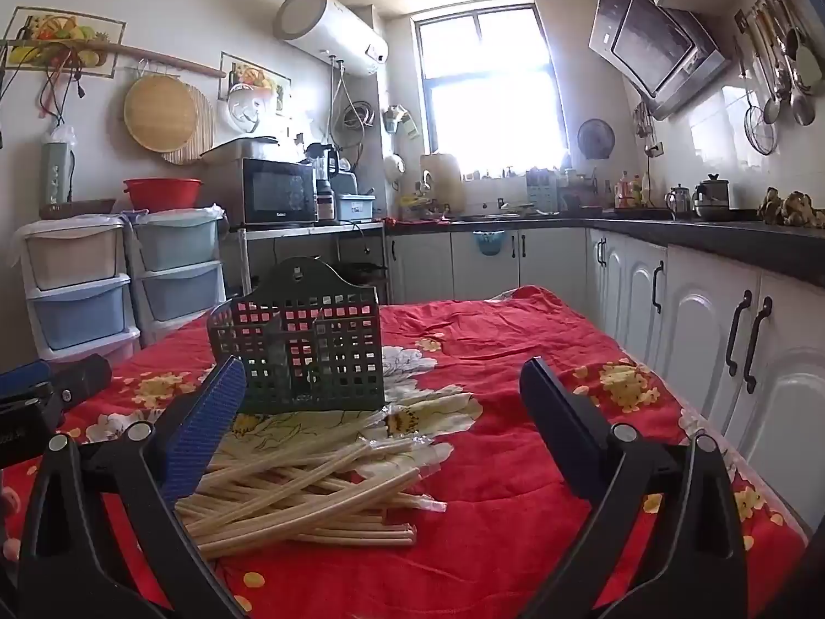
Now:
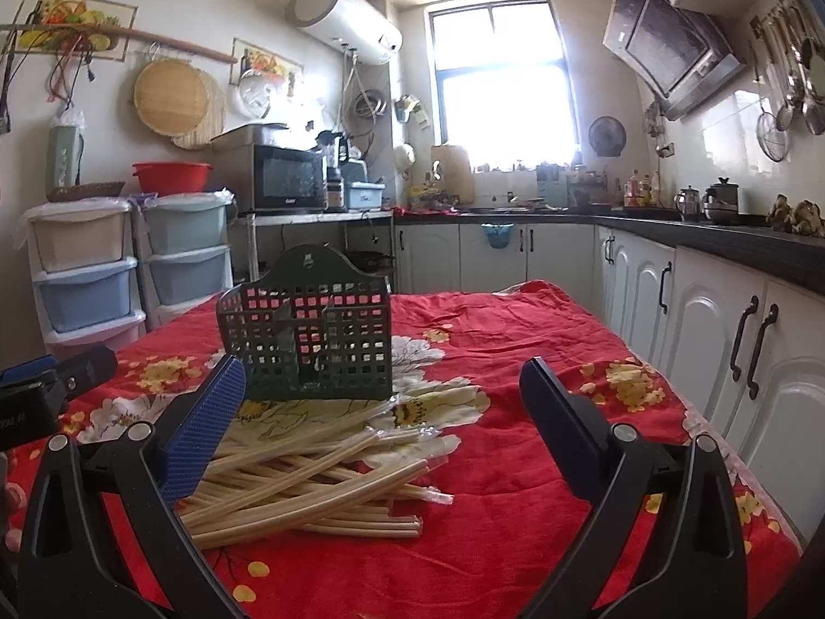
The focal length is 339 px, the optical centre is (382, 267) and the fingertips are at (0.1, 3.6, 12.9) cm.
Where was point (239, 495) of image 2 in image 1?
[233, 507]
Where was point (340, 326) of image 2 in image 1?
[330, 338]
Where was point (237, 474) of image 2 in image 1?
[232, 487]
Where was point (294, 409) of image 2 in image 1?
[287, 422]
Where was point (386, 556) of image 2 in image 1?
[382, 565]
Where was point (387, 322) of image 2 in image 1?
[377, 333]
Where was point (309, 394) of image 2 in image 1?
[301, 406]
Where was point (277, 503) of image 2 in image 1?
[272, 514]
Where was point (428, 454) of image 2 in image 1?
[420, 463]
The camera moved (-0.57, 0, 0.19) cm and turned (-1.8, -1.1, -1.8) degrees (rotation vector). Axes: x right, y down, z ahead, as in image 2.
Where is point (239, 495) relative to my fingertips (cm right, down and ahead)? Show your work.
Same point in image 1: (233, 507)
Lens distortion: too large to triangulate
Depth by eye ≈ 18.1 cm
Right of the camera ≈ -10.0 cm
Down from the camera ≈ 16.0 cm
Offset = (right, down, depth) - fingertips = (-10.0, 16.0, 18.1) - (0.1, 3.6, 12.9) = (-10.1, 12.4, 5.2) cm
Between the fingers? no
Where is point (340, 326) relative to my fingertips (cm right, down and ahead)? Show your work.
Same point in image 1: (330, 338)
Lens distortion: small
Corrected for the turn = (330, 338) rotated by (1.8, 1.1, 1.8) degrees = (335, 325)
Shift in x = 335 - 340 = -5 px, too small to triangulate
Depth by eye ≈ 31.8 cm
Right of the camera ≈ -4.0 cm
Down from the camera ≈ 5.7 cm
Offset = (right, down, depth) - fingertips = (-4.0, 5.7, 31.8) - (0.1, 3.6, 12.9) = (-4.1, 2.1, 18.9) cm
Between the fingers? no
